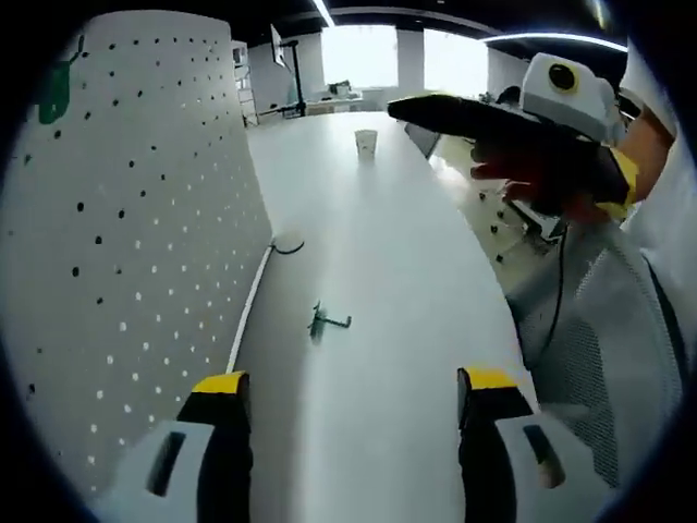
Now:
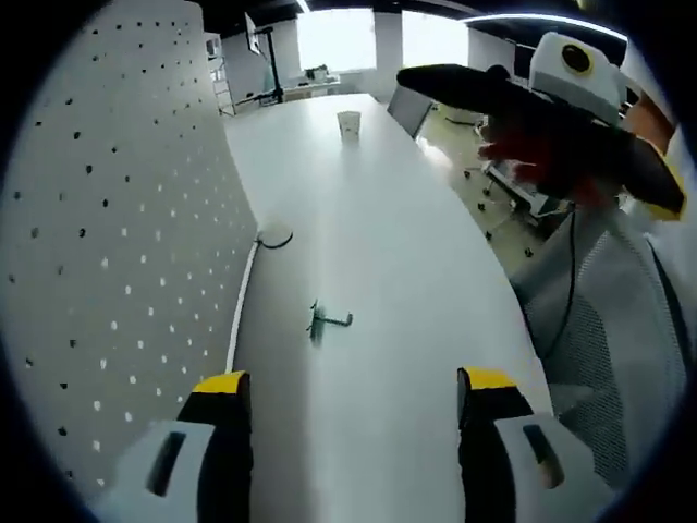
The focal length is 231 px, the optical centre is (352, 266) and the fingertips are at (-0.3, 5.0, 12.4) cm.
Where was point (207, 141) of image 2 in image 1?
[231, 151]
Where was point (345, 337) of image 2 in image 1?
[346, 338]
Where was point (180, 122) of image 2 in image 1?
[208, 132]
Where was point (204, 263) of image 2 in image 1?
[214, 274]
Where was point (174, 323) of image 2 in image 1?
[179, 330]
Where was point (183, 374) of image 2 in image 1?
[184, 377]
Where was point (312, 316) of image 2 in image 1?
[313, 315]
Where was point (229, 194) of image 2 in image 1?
[249, 202]
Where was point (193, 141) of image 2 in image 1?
[218, 150]
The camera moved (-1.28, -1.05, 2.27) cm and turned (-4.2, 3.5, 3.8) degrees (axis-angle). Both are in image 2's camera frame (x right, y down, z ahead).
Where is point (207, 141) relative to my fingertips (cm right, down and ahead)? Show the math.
In image 1: (231, 151)
Lens distortion: too large to triangulate
Depth by eye ≈ 18.6 cm
Right of the camera ≈ -15.7 cm
Down from the camera ≈ -13.5 cm
From the fingertips = (right, down, depth) - fingertips = (-15.7, -13.5, 18.6) - (-0.3, 5.0, 12.4) = (-15.4, -18.5, 6.2) cm
Is that point where the fingertips would close? no
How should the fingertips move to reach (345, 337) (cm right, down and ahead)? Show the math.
In image 1: (346, 338)
Lens distortion: small
With the camera's turn undone = (346, 338) rotated by (4.2, -3.5, -3.8) degrees = (336, 321)
Parallax in y = 321 - 337 = -16 px
Pixels from centre = 321 - 266 = 55 px
Depth = (focal length · move down - pixels from centre · move ahead) / parallax = (231 · (-1.05) - 55 · 2.27) / (-16) = (-242.55 - 124.85) / (-16) = -367.4 / (-16) = 23.0 cm
Right of the camera ≈ -0.7 cm
Down from the camera ≈ 7.3 cm
From the fingertips = (right, down, depth) - fingertips = (-0.7, 7.3, 23.0) - (-0.3, 5.0, 12.4) = (-0.4, 2.3, 10.6) cm
Is that point where the fingertips would close? no
